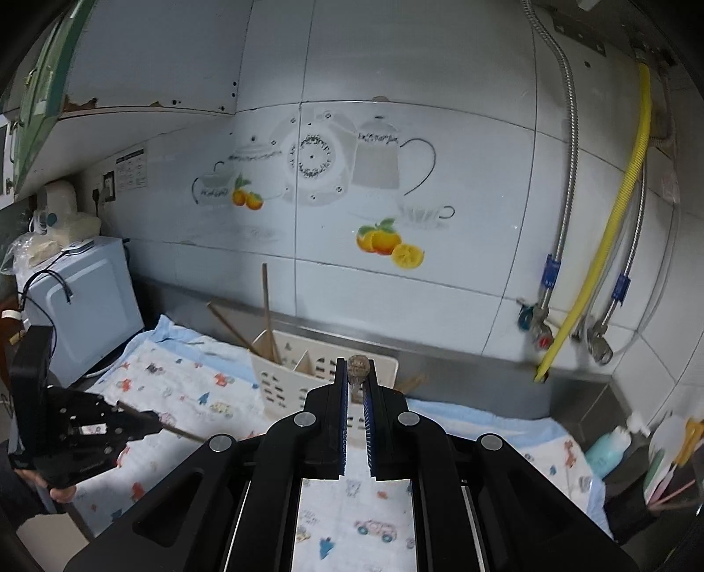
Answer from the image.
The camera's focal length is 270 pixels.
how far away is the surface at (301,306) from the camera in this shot The distance from the camera to the surface at (301,306) is 471 mm.
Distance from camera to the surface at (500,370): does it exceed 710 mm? no
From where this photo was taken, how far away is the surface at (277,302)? The surface at (277,302) is at a depth of 483 mm.
